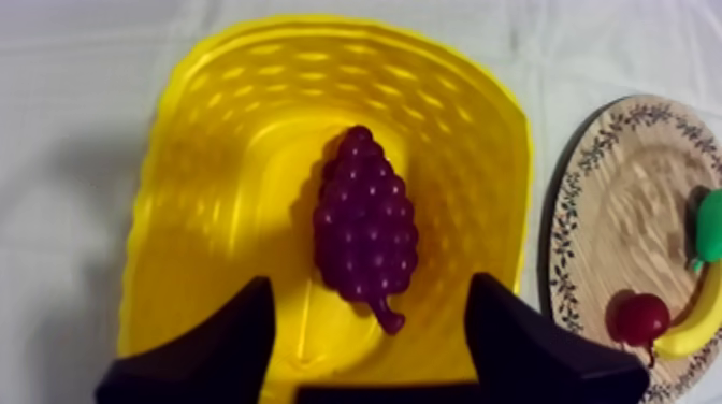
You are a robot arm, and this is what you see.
Prompt: Compared with the spot at (230, 229), is the spot at (612, 46) farther from the camera? Write 1 for yes and 0 for no.
Response: 1

Prompt: Is the yellow basket at (215, 161) in excess of 43 cm from the lens? Write 1 for yes and 0 for no.
Response: 0

Prompt: If you measured from the camera, would the spot at (302, 188) or the spot at (694, 222) be closer?
Response: spot at (302, 188)

Prompt: which of the spot at (629, 249) and the spot at (526, 177) does the camera see from farther away
Response: spot at (629, 249)

Prompt: distance camera the spot at (298, 155)
Give it in centimeters. Roughly is fine. Number only.
Response: 30

Prompt: Measure the yellow basket at (215, 161) to the spot at (526, 177), straight line. Give it in centimeters. Roughly is fine. Number only.
Response: 19

